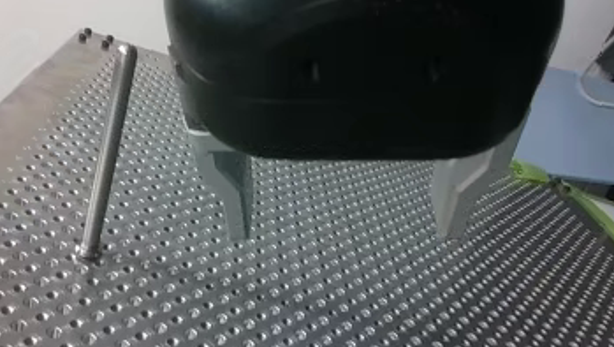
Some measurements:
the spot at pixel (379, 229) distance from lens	0.57 m.
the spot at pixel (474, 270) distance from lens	0.56 m.
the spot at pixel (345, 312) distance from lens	0.43 m.
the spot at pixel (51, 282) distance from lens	0.35 m.
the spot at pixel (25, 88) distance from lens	0.56 m.
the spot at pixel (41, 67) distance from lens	0.62 m.
